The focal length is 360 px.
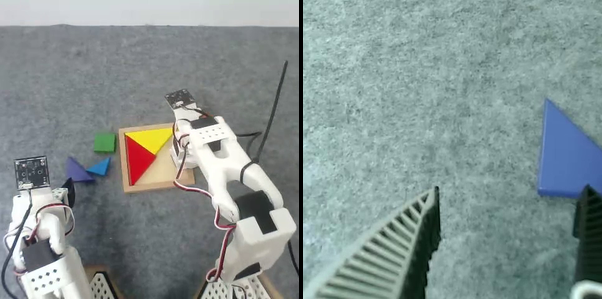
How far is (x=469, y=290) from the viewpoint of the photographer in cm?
14.4

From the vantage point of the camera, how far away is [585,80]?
0.526ft

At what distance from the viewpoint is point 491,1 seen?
0.183 metres

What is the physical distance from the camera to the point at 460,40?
180 millimetres

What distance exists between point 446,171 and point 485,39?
70mm

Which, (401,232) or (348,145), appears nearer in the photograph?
(401,232)

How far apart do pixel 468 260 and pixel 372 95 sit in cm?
9.4

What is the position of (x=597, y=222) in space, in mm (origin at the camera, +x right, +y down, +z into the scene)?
(43, 22, 104)

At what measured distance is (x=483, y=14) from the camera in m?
0.182

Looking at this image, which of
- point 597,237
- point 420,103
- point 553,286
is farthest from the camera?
point 420,103

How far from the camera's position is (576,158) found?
13.8 cm

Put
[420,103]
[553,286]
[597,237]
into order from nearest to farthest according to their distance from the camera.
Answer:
[597,237]
[553,286]
[420,103]

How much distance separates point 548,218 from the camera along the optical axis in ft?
0.474

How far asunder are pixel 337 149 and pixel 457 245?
0.077 meters

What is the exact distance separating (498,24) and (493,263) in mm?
115

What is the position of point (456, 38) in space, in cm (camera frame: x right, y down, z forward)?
(0.2, -5.7, 18.1)

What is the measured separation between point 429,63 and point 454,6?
0.119ft

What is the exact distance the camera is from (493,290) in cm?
14.2

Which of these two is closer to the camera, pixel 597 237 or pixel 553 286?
pixel 597 237

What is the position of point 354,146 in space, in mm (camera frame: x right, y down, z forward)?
(-48, -1, 176)

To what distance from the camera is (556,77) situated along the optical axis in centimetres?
16.3

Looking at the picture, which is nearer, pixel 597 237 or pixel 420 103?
pixel 597 237

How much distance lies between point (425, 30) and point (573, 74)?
0.080m
